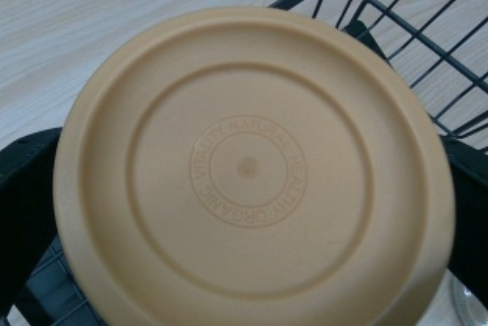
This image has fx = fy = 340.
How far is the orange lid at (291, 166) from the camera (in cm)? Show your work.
True size: about 7.1 cm
Edge pixels: (56, 168), (446, 165)
Size in the image = sqrt((446 - 56)^2 + (168 - 165)^2) = 390 px
Depth = focal length * true size / size in the image = 340 * 7.1 / 390 = 6.2 cm
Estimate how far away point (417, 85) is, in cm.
23.5
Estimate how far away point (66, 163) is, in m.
0.062
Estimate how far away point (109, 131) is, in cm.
6.6
